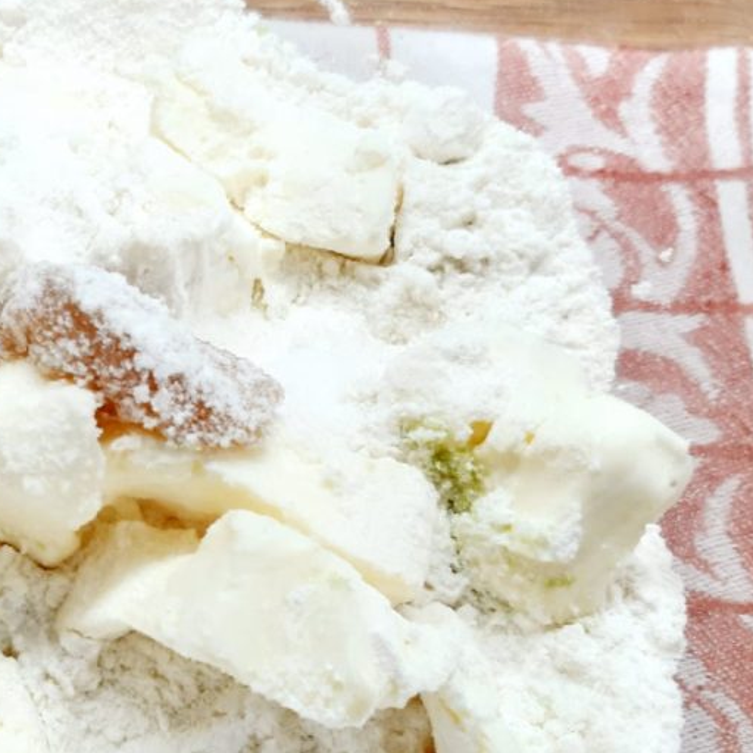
Prompt: What's the biggest dimension of the pale yellow butter chunk @ <261, 615>? I need it in m.
Response: About 0.05 m

Prompt: Would you mind estimating how wide the pale yellow butter chunk @ <261, 615> is? I need it in m.
Response: About 0.02 m

